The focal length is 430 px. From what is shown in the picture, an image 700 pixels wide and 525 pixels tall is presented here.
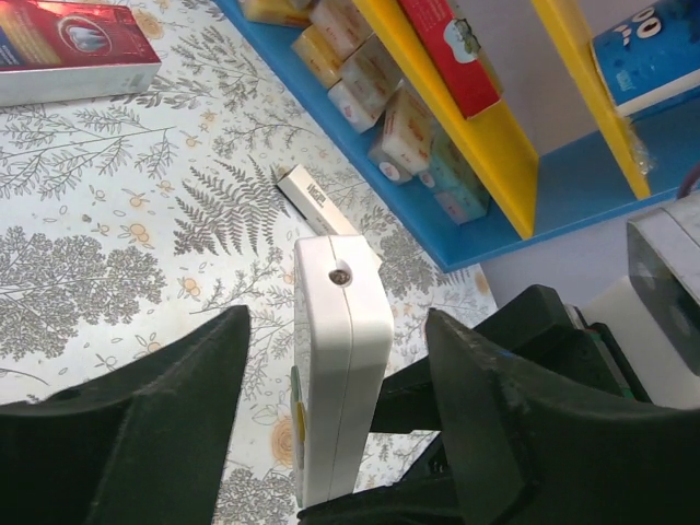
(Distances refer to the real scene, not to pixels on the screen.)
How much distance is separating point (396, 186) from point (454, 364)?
515 millimetres

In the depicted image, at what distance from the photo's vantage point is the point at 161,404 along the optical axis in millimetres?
78

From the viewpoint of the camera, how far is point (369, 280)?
10.6 centimetres

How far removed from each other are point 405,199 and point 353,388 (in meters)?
0.526

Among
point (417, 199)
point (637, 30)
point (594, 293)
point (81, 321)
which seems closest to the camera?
point (81, 321)

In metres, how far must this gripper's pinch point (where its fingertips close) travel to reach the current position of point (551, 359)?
0.087

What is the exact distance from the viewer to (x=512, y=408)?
0.076 meters

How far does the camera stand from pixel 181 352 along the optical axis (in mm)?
100

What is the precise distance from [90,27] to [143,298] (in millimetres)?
209

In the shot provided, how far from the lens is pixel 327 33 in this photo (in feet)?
1.738

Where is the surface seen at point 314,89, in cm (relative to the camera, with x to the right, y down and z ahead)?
(-3.4, -22.5, 54.2)

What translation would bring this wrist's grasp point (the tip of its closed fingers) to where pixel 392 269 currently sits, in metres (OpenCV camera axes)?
(0.068, -0.014, 0.415)

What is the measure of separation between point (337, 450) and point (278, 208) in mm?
348

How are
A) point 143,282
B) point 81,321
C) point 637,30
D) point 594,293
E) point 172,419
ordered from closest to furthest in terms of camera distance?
point 172,419 < point 81,321 < point 143,282 < point 637,30 < point 594,293

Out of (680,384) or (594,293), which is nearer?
(680,384)

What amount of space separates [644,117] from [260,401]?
0.497 m

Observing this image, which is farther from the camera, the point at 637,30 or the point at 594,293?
the point at 594,293

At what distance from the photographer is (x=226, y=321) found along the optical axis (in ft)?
0.412

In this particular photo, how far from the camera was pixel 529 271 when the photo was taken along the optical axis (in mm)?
737

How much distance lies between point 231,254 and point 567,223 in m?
0.404

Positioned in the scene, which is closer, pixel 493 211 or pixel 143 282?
pixel 143 282

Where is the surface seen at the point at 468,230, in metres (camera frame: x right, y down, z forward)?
(0.198, -0.056, 0.666)

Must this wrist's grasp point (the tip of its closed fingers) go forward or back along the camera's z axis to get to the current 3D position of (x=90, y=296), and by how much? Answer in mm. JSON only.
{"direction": "forward", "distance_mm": 154}

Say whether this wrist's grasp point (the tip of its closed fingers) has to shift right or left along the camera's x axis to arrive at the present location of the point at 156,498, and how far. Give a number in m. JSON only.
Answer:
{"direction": "left", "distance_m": 0.032}

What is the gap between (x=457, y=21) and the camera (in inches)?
18.31

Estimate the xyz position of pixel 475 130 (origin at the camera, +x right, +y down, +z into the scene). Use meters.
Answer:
(0.164, -0.166, 0.523)

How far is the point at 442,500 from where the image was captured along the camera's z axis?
150mm
